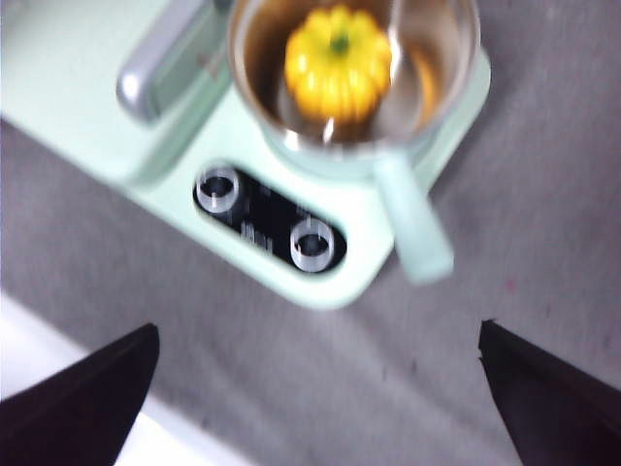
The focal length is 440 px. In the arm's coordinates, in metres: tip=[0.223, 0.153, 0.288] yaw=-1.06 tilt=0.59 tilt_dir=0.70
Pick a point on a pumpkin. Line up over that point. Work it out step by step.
Pumpkin: at (339, 60)
Going straight down, the gripper lands at: (352, 327)
Offset right in the picture ≈ -0.005 m
Offset up in the picture ≈ 0.183 m
Picture right, in the arm's axes = (cos(yaw), sin(yaw)) = (cos(-1.06), sin(-1.06)) = (0.489, -0.872)
Picture up, in the arm's axes = (-sin(yaw), cos(yaw)) = (0.872, 0.489)
Move = offset right · picture right + offset up · picture up = -0.005 · (0.489, -0.872) + 0.183 · (0.872, 0.489) = (0.157, 0.094) m
Goal = tip + move = (0.223, 0.153) + (0.157, 0.094) = (0.380, 0.247) m
Distance to move = √(0.157² + 0.094²) = 0.183 m
Already lined up (within 0.02 m)? 0.183 ≥ 0.02, so no
